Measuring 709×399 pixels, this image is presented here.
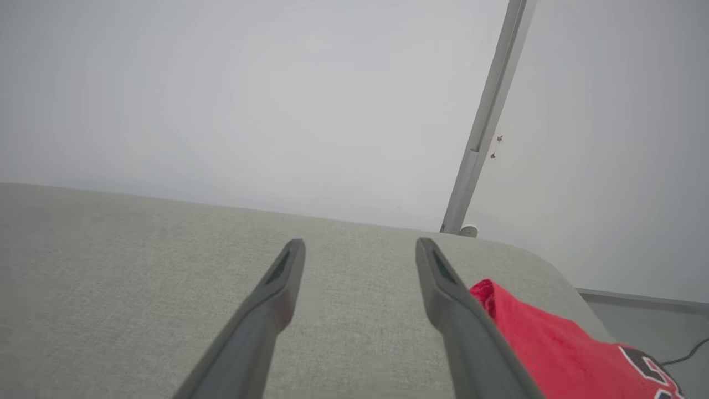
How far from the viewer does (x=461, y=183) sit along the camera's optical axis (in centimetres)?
61.1

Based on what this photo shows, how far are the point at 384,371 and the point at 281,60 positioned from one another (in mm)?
481

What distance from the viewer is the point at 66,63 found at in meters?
0.459

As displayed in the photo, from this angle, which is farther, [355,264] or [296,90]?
[296,90]

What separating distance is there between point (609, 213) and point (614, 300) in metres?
0.297

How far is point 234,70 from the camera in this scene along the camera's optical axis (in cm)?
47.8

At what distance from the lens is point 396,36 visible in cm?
45.0

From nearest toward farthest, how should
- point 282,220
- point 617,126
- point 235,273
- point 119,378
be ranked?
point 119,378
point 235,273
point 282,220
point 617,126

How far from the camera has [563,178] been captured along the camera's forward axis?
0.609 metres

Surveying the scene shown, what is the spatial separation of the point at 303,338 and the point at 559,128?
63.7 centimetres

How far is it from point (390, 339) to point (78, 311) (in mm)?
292

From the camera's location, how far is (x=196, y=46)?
17.93 inches

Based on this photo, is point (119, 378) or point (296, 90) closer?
point (119, 378)

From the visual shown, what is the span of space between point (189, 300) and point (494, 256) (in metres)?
0.392

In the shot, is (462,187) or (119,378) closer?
(119,378)

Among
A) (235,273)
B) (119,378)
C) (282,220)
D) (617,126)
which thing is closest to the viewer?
(119,378)

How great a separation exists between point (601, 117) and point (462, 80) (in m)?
0.330

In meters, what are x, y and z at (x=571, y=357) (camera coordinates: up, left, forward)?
(-0.133, -0.183, 0.218)

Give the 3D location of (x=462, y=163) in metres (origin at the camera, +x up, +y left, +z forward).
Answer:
(0.077, -0.239, 0.595)

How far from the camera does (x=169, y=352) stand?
0.717 ft

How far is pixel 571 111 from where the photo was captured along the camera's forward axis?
21.43 inches

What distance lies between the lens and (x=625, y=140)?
22.32 inches

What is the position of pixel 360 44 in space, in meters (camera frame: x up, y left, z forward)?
(0.261, -0.012, 0.456)
